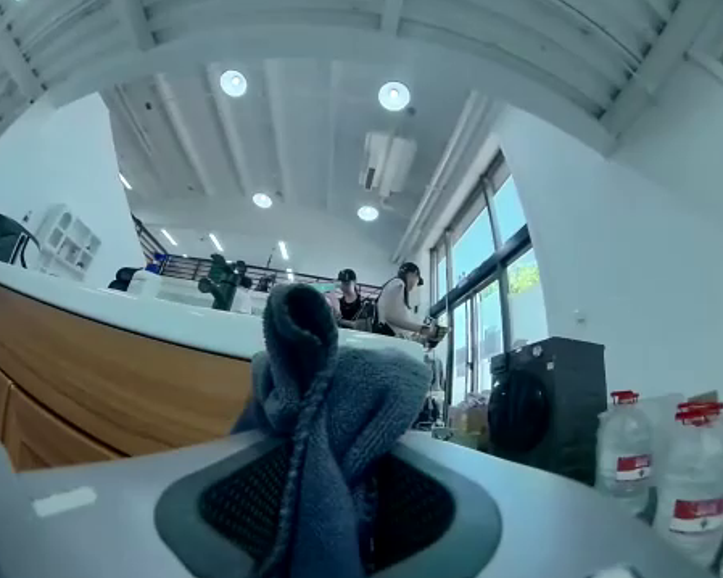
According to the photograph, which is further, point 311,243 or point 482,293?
point 311,243

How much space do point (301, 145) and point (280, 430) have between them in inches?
274.67

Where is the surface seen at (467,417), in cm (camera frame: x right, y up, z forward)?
(106.7, -123.4, 211.9)

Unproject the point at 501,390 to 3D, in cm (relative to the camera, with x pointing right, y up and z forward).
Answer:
(94.6, -65.3, 144.1)

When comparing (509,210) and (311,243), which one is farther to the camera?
(311,243)

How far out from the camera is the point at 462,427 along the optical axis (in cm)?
209.5

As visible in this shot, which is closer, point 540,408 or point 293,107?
point 540,408

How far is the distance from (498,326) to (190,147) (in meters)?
8.599

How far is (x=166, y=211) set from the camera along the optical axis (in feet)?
21.329

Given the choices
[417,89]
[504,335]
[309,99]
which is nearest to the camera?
[504,335]

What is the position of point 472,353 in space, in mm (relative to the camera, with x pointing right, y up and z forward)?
(1844, -1029, 3783)

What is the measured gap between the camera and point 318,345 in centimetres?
8.2

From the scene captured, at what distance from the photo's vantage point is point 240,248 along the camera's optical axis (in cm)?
694.4

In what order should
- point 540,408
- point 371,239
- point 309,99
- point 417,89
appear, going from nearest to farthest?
point 540,408, point 417,89, point 309,99, point 371,239

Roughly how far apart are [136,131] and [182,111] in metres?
1.606

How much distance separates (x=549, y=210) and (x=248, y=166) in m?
7.278

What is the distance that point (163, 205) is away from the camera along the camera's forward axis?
6.541 meters

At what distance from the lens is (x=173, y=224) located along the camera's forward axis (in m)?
6.455

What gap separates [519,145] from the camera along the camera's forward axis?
2833 millimetres

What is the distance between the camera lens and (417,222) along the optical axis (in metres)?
6.200

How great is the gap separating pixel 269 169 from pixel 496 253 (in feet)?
20.708

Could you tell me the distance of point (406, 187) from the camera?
19.574ft

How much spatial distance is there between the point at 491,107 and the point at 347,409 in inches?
192.76
